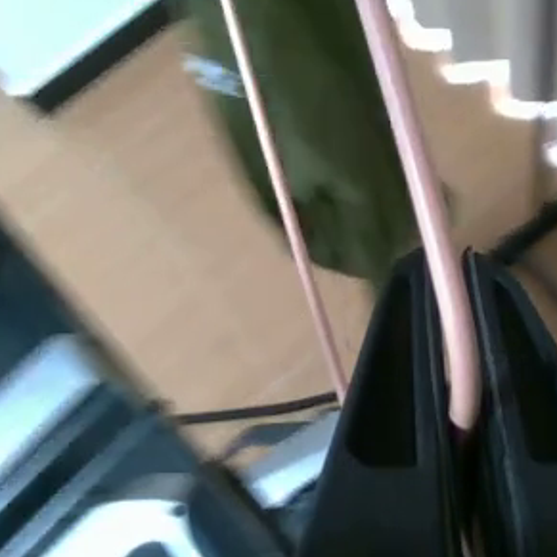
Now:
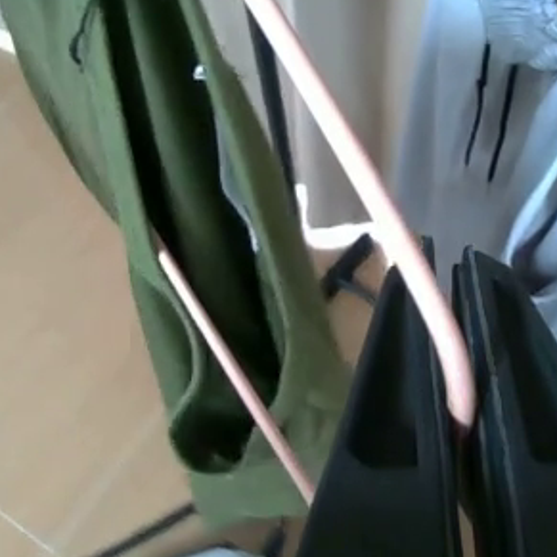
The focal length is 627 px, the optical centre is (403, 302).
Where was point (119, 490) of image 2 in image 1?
[337, 352]
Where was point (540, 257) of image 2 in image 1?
out of view
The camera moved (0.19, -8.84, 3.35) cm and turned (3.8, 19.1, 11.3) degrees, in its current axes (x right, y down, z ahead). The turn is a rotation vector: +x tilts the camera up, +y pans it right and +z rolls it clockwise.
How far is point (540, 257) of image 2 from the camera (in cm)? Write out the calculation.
Match in image 1: out of view, so can't triangulate
Depth: about 36.7 cm
